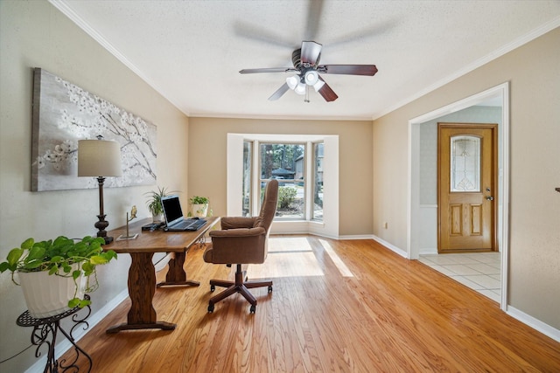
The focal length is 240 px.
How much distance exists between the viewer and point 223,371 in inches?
59.0

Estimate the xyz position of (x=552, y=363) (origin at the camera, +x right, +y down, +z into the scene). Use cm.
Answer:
(180, 117, 156)

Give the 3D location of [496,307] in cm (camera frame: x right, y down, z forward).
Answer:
(206, 115, 225)

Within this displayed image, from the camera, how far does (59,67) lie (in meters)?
1.62

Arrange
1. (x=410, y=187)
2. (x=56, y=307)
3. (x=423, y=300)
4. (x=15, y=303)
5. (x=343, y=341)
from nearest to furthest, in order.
(x=56, y=307)
(x=15, y=303)
(x=343, y=341)
(x=423, y=300)
(x=410, y=187)

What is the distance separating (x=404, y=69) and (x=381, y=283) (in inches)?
96.0

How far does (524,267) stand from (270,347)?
223 cm

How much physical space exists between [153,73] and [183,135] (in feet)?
4.96

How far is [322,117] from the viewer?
4566 millimetres

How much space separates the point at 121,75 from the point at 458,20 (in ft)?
9.78

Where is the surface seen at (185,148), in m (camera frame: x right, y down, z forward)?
(-1.71, -0.68, 4.31)

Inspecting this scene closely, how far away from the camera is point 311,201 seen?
527cm

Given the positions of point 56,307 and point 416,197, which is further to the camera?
point 416,197

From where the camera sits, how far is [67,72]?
1.69 m

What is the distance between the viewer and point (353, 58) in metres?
2.39

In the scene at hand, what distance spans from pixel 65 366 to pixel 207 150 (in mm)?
3474

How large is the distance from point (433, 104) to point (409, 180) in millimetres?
1091

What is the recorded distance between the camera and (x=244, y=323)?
199cm

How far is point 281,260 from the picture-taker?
3.50m

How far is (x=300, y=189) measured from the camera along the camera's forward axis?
5.34 meters

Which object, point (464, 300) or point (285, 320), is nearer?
point (285, 320)

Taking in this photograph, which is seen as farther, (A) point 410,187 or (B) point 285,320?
(A) point 410,187

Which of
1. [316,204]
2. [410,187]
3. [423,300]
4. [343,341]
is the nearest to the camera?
[343,341]
